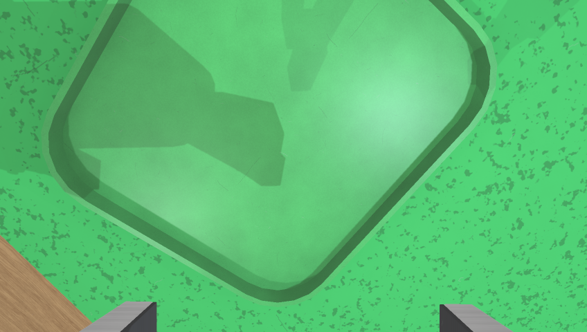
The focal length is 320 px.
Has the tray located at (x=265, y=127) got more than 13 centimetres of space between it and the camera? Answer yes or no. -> Yes.
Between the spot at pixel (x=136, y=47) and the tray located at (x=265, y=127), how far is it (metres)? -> I get 0.095 metres.
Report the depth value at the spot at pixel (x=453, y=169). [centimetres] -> Looks like 23.6 centimetres.
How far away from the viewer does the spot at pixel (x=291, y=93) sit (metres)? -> Roughly 0.211 metres.
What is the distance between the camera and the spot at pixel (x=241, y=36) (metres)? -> Roughly 0.199 metres.
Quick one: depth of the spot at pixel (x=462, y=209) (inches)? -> The spot at pixel (x=462, y=209) sits about 9.7 inches away.
